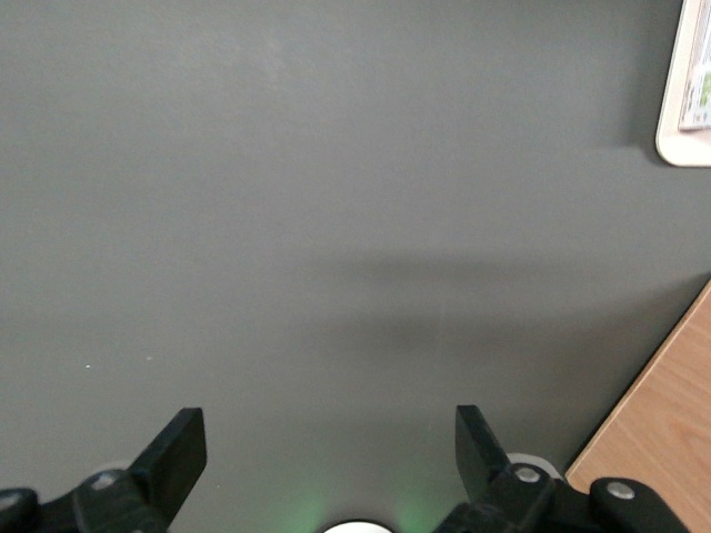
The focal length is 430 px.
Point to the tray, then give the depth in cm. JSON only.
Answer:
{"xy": [680, 122], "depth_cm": 49.2}

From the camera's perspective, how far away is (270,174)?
0.503 metres

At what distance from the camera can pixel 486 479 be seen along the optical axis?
0.112 meters

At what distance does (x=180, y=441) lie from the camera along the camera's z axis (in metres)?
0.128

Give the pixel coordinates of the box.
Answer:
(700, 94)

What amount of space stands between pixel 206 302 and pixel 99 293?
13.3cm

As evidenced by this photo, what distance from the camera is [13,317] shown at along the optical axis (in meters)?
0.545

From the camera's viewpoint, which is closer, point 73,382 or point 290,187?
point 290,187

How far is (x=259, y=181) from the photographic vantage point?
50.5 cm

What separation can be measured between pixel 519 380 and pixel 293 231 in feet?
1.192

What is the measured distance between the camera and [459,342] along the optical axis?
1.867 feet

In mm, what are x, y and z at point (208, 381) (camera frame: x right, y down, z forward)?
(-202, 147, 577)

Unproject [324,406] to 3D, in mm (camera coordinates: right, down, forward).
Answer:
(-47, 185, 591)

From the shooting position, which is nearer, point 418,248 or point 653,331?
point 418,248

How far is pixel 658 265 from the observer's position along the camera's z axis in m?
0.545

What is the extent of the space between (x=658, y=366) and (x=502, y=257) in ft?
0.847

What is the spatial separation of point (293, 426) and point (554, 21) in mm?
590

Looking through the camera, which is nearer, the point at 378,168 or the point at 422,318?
the point at 378,168

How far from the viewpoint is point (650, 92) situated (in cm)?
48.7
